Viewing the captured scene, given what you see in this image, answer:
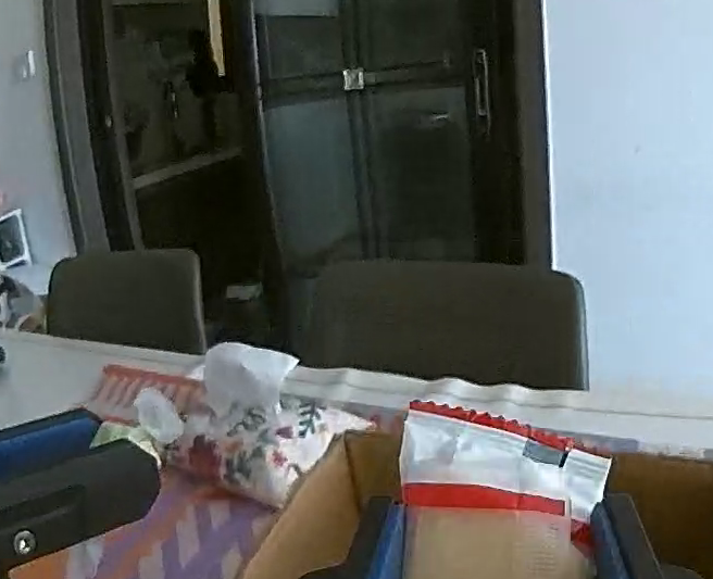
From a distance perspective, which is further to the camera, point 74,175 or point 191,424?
point 74,175

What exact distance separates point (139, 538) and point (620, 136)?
1167 millimetres

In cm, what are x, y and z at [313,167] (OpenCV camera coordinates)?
(-12.0, -32.3, 177.4)

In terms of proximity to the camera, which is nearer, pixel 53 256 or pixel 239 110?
pixel 239 110

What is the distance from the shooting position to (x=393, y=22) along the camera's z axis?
153.4 cm

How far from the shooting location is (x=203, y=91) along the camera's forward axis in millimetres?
3400

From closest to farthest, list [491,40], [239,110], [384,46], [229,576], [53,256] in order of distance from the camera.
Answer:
1. [229,576]
2. [491,40]
3. [384,46]
4. [239,110]
5. [53,256]

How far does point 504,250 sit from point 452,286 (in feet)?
2.636

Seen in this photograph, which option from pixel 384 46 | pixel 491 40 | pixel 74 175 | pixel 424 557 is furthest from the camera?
pixel 74 175

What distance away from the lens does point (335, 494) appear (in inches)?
14.85

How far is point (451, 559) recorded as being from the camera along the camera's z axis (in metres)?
0.107

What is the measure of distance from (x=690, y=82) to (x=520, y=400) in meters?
0.875

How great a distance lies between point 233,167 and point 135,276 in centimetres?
183.4

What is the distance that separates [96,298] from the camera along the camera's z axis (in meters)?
1.134

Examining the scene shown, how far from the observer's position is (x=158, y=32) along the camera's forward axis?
299.3cm

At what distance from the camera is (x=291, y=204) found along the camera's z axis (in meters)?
1.841

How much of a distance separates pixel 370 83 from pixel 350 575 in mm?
1621

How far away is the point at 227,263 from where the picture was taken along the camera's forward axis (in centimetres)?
285.6

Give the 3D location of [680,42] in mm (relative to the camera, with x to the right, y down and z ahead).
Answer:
(622, -508, 1162)

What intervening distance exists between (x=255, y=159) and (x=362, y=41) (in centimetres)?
45.3

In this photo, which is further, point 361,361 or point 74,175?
point 74,175

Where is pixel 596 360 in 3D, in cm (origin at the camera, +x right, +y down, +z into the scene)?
(55.0, 16.2, 147.1)

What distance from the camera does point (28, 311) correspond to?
2.081 metres
